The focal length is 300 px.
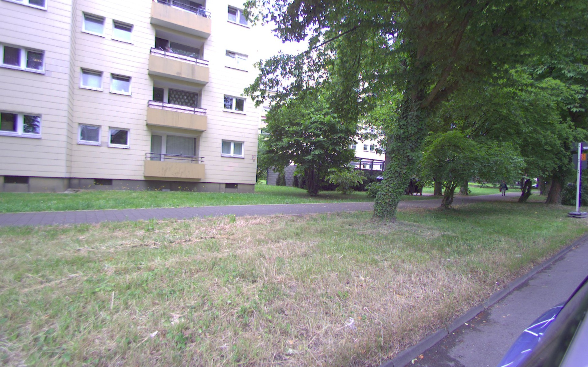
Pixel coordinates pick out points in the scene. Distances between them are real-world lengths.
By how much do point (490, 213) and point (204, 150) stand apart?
14445mm

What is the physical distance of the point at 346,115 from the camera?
1030cm

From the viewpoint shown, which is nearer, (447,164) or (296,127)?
(447,164)

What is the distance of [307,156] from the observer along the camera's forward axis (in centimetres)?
1578

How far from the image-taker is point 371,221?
7.91 m

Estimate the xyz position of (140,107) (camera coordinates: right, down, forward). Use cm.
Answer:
(-789, -371, 1608)

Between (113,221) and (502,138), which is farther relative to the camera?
(502,138)

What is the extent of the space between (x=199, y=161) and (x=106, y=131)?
15.8ft

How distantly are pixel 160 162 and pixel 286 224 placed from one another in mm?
10764

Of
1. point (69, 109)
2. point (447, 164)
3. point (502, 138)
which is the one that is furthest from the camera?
point (69, 109)

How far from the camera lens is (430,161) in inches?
403

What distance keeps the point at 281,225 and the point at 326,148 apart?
11318 mm

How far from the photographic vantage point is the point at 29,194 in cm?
1146

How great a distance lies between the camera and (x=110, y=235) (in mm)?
5386

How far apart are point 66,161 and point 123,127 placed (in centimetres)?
313

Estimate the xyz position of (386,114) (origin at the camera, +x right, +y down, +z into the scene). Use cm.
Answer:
(387, -253, 1227)

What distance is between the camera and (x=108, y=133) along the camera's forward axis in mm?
15526

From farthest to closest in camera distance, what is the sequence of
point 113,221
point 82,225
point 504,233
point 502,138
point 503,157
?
point 502,138 → point 503,157 → point 504,233 → point 113,221 → point 82,225

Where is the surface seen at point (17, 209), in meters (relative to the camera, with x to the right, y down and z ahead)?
(-7.18, 0.74, 8.02)

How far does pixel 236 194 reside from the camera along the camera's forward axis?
16.1 m

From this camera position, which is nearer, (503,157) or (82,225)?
(82,225)

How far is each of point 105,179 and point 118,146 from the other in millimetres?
1770

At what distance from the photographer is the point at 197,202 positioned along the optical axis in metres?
11.5
